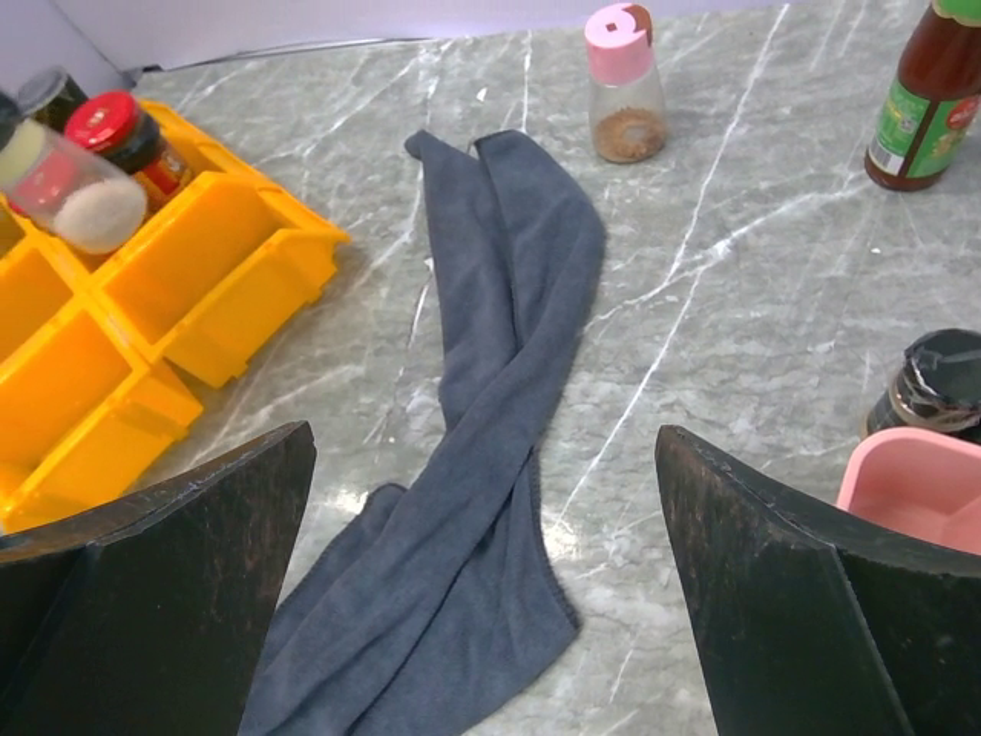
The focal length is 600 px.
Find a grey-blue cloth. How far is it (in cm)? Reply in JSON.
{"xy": [431, 612], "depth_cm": 37.5}
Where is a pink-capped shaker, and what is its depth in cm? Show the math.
Location: (629, 111)
Endpoints: (592, 85), (659, 80)
Apparent span = sqrt((659 - 592)**2 + (85 - 80)**2) = 67 px
Physical span ~ 5.1 cm
Distance from the camera = focal length * physical span / apparent span = 600 * 5.1 / 67 = 45.7 cm
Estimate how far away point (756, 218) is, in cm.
45.0
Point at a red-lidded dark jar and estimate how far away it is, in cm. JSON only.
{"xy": [111, 126], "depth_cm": 48.8}
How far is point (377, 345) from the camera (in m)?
0.491
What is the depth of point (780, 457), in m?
0.372
